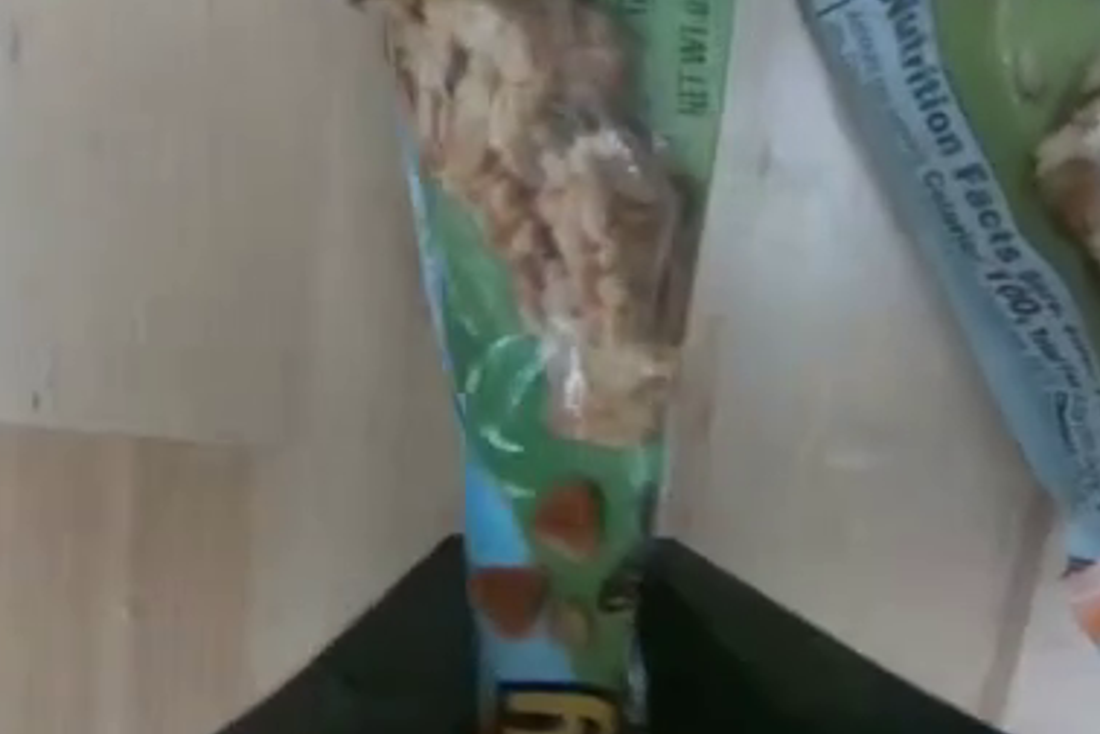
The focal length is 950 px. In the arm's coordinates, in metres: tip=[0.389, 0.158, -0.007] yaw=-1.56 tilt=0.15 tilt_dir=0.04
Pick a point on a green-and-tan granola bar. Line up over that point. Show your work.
Green-and-tan granola bar: at (536, 260)
Where the gripper would land: (561, 571)
Gap right in the picture ≈ -0.005 m
Gap up in the picture ≈ 0.036 m
Picture right, in the arm's axes = (cos(yaw), sin(yaw)) = (cos(-1.56), sin(-1.56)) = (0.011, -1.000)
Picture up, in the arm's axes = (-sin(yaw), cos(yaw)) = (1.000, 0.011)
Move = gap right * picture right + gap up * picture up = -0.005 * (0.011, -1.000) + 0.036 * (1.000, 0.011) = (0.036, 0.005) m
New position = tip + move = (0.389, 0.158) + (0.036, 0.005) = (0.425, 0.163) m
Distance to move = sqrt(0.036^2 + 0.005^2) = 0.036 m
Lined up already (within 0.02 m)? 0.036 >= 0.02, so no
